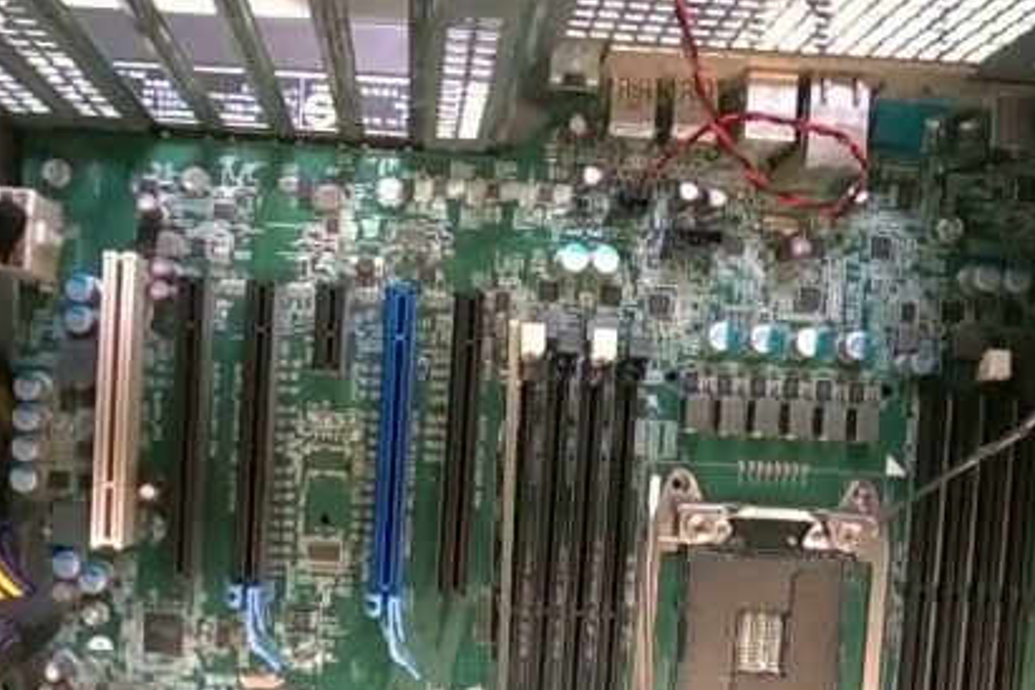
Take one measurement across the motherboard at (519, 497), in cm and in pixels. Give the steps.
Physical size ≈ 27.4 cm
Edge pixels: (10, 475), (925, 516)
Size in pixels = √((925 − 10)² + (516 − 475)²) = 916 px
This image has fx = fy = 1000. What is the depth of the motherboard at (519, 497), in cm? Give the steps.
Depth = focal length × physical size / size in pixels = 1000 × 27.4 / 916 = 29.9 cm
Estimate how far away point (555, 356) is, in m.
0.290
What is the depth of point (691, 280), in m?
0.298
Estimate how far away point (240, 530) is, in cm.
29.0
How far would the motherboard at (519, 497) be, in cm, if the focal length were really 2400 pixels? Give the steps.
Depth = focal length × physical size / size in pixels = 2400 × 27.4 / 916 = 71.8 cm
